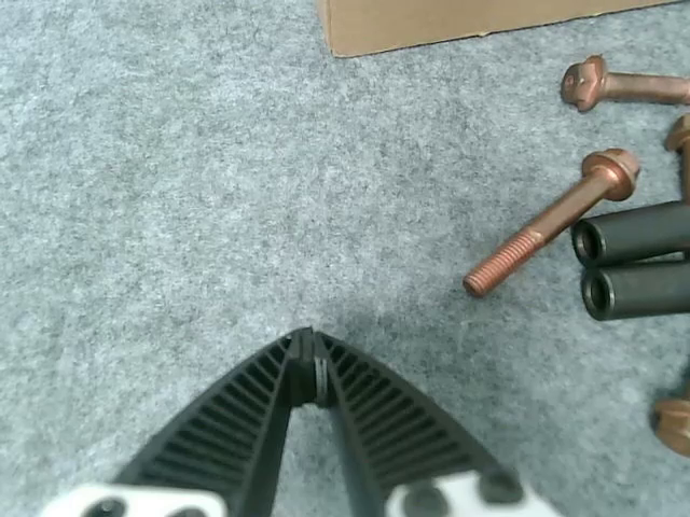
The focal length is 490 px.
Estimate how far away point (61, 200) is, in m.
0.185
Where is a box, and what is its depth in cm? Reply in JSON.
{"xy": [360, 27], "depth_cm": 19.6}
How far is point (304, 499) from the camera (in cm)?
14.7
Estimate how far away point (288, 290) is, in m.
0.171
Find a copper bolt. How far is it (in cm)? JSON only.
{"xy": [672, 411], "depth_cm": 14.5}
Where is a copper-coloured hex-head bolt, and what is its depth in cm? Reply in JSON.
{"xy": [611, 169], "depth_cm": 17.0}
